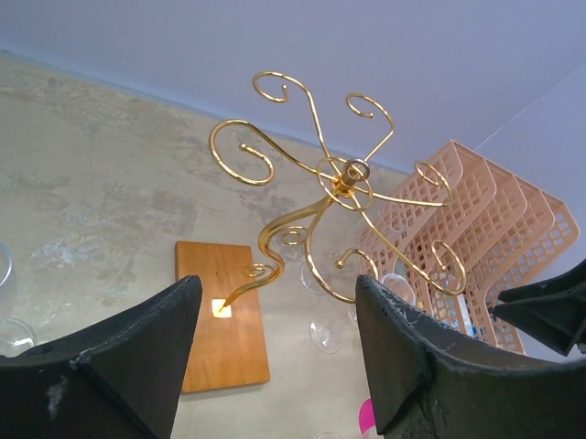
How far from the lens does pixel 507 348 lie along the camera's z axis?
71.3 cm

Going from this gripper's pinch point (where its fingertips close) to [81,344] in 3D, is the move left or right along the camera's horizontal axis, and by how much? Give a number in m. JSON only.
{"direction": "left", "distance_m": 0.039}

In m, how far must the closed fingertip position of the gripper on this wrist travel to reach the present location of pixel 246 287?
0.32

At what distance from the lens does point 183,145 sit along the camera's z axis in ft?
2.18

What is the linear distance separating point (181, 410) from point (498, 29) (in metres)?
0.87

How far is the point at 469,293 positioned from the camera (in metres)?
0.75

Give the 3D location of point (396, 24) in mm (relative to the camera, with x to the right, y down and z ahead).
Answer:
(188, -375, 666)

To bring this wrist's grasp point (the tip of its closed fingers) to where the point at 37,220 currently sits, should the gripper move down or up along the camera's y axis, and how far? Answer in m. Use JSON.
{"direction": "up", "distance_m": 0.027}

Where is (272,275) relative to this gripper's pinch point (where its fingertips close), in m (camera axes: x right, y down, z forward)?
(-0.023, 0.040, 0.290)

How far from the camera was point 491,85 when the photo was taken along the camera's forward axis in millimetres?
824

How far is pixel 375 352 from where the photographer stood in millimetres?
110

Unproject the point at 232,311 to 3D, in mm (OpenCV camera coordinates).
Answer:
(-95, 129, 516)

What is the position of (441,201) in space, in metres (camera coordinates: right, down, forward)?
(0.234, -0.034, 0.575)

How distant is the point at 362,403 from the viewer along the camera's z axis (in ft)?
1.85

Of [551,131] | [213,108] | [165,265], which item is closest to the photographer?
[165,265]

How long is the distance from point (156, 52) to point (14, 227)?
38.8cm

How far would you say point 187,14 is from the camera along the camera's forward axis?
59.9 centimetres

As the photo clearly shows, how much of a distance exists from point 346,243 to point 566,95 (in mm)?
634

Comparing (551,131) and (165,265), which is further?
(551,131)

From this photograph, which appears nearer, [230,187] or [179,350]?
[179,350]

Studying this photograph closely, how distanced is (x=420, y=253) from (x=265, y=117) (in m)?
0.45

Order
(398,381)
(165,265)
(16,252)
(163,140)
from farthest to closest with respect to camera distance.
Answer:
(163,140)
(165,265)
(16,252)
(398,381)

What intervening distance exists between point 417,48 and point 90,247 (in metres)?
0.69

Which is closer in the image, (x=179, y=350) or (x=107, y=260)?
(x=179, y=350)

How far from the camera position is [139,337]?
3.41 inches

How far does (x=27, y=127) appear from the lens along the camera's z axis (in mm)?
532

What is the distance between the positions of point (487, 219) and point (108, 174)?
673 mm
